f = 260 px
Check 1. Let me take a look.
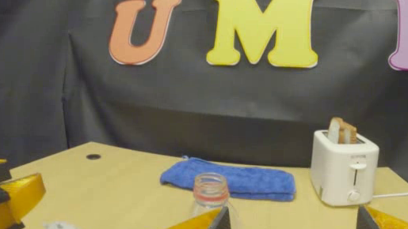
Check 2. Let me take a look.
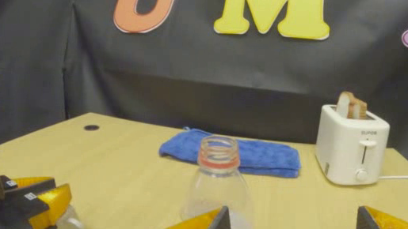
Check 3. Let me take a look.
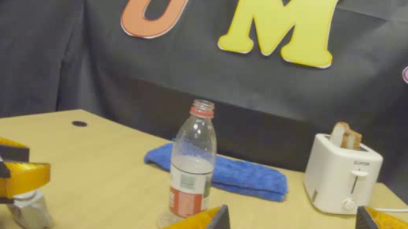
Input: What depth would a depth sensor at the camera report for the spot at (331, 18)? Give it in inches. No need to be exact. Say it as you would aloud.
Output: twenty-four inches
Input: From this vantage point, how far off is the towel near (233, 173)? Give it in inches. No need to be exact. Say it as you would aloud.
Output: twenty-three inches
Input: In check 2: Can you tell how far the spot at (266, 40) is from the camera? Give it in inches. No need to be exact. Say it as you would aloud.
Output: twenty-seven inches
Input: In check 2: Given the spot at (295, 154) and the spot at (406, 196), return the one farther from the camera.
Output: the spot at (295, 154)
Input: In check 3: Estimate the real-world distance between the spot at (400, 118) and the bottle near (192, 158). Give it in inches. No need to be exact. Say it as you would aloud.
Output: twenty-three inches
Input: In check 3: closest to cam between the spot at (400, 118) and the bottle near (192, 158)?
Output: the bottle near (192, 158)
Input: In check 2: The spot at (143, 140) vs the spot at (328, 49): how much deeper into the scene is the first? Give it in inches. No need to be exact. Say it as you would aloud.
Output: six inches
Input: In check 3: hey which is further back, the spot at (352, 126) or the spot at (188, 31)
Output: the spot at (188, 31)
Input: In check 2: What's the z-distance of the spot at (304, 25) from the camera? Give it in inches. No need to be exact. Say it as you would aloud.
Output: twenty-five inches
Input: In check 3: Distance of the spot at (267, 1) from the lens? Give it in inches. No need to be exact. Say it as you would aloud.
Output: twenty-eight inches
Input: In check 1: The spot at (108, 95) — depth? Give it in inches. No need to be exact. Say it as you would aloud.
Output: thirty-nine inches
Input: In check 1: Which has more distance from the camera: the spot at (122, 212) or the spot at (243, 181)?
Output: the spot at (243, 181)
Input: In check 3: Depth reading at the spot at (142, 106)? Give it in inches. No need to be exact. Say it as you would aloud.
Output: thirty-five inches
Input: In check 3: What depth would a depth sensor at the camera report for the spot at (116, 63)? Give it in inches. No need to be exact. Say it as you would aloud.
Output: thirty-seven inches
